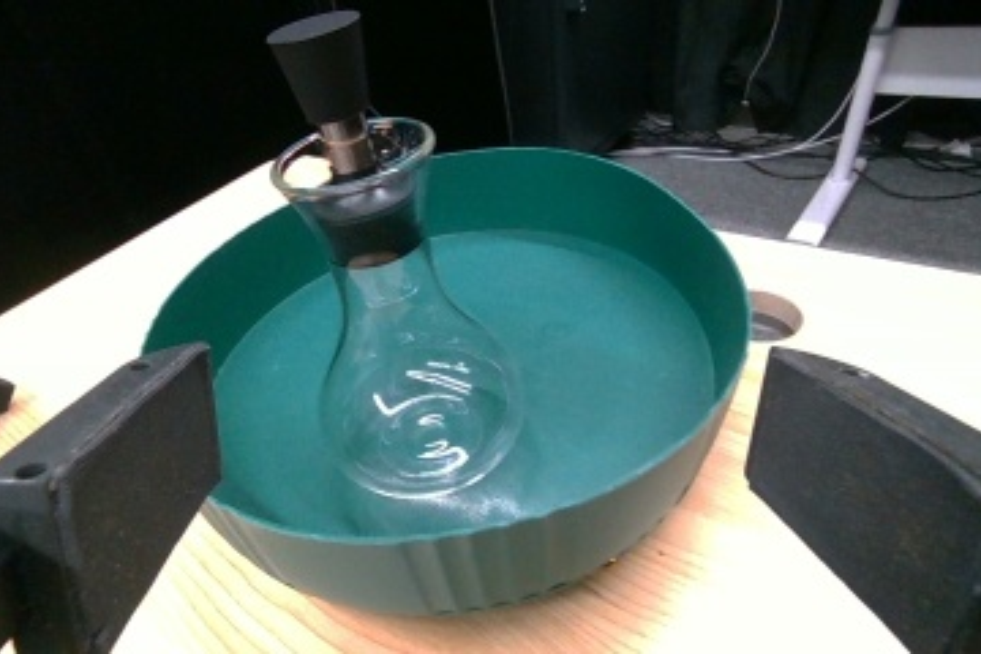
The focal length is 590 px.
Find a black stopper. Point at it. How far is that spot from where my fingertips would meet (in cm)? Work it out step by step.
Where the fingertips would meet: pixel (476, 361), depth ≈ 11.2 cm
Black stopper: pixel (317, 44), depth ≈ 16.0 cm
Forward = object depth − fingertip depth = 16.0 − 11.2 = 4.8 cm
Right of the fingertips ≈ -3.9 cm
Down from the fingertips ≈ -8.3 cm
Straight-line distance = √(forward² + right² + down²) = √(4.8² + (-3.9)² + (-8.3)²) = 10.4 cm
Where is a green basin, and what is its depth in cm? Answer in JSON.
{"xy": [584, 265], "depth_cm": 35.8}
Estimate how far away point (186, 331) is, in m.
0.323
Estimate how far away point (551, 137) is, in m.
1.564
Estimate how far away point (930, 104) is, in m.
1.589
